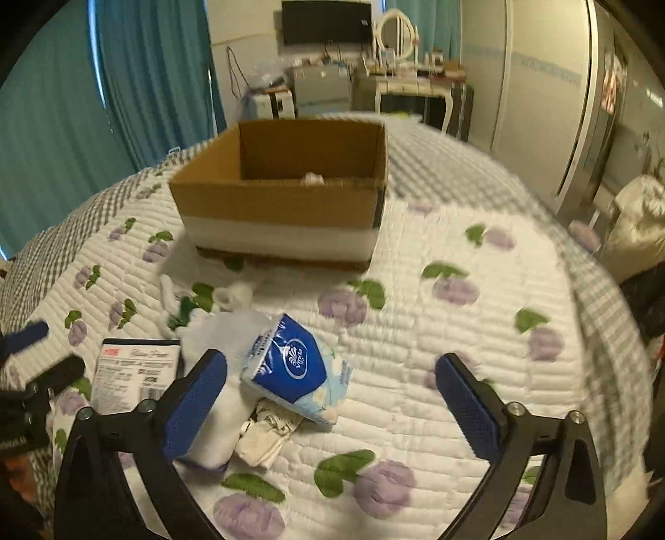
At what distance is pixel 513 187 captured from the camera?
1.130 ft

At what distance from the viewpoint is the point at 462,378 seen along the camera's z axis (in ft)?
0.26

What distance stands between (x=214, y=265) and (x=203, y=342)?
0.514 feet

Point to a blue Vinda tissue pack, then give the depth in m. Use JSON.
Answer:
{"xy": [293, 370], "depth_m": 0.148}

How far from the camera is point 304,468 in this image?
0.15 meters

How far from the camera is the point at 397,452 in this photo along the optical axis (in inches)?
6.01

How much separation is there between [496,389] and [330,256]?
20.6 centimetres

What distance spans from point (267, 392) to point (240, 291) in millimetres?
125

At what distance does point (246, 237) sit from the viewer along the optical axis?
0.816 feet

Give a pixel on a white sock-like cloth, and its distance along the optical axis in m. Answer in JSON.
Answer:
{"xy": [220, 416], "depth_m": 0.131}

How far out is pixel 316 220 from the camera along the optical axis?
22.2cm

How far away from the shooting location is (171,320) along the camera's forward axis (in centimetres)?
18.4

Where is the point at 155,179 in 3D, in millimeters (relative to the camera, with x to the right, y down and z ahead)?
(-371, -210, 417)

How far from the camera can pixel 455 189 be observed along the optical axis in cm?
35.4

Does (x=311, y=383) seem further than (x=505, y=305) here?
No

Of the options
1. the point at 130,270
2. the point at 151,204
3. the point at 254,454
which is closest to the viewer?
the point at 254,454

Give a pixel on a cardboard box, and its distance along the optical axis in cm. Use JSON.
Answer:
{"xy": [283, 204], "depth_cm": 21.1}

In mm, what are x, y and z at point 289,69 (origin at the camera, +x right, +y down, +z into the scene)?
(-293, -1444, 1320)

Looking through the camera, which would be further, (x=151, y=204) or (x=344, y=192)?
(x=151, y=204)

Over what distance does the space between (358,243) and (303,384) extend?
143 mm

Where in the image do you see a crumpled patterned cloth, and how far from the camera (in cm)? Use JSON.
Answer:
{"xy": [266, 436], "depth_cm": 14.7}

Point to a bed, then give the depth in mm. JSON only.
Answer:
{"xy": [478, 341], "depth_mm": 201}
